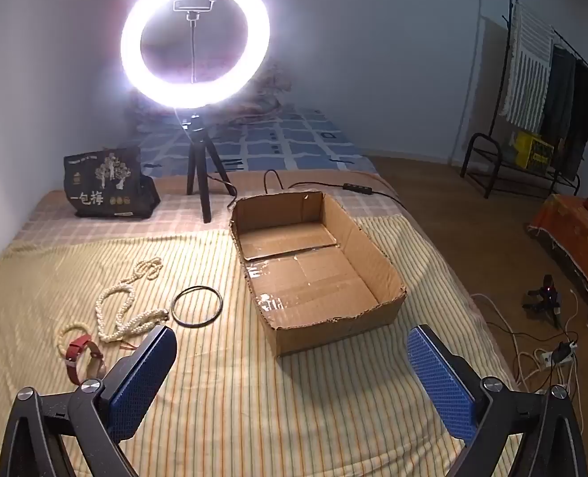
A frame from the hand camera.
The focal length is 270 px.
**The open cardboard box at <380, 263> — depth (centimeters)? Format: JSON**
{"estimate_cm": 35}

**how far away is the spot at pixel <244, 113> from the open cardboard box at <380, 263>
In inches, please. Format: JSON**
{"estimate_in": 41}

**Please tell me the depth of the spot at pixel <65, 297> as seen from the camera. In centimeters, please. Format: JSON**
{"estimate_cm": 32}

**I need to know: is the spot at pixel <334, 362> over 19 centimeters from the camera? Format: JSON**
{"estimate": true}

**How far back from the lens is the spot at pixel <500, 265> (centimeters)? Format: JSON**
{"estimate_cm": 95}

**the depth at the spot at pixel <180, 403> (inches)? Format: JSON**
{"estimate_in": 9}

